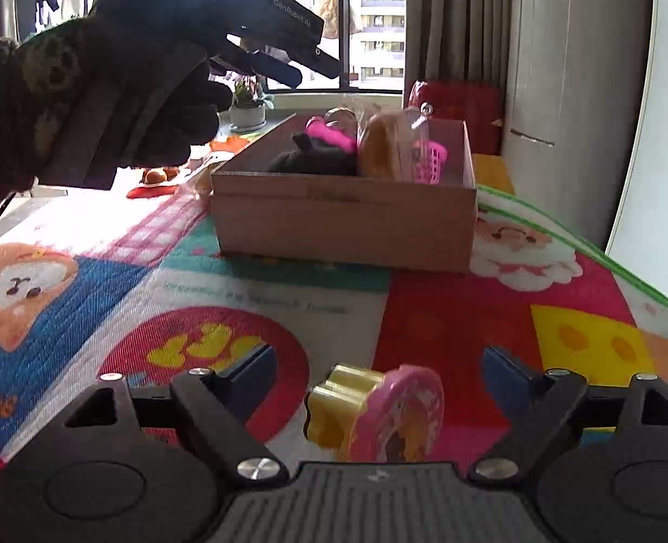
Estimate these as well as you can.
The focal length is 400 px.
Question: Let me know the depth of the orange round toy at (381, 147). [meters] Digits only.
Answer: 0.299

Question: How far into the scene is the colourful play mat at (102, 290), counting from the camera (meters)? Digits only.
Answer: 0.293

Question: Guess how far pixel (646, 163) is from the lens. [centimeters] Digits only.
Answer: 56.5

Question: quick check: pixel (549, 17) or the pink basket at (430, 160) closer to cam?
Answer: pink basket at (430, 160)

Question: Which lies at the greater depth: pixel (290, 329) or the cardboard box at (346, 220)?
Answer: cardboard box at (346, 220)

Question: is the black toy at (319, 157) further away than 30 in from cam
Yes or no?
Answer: no

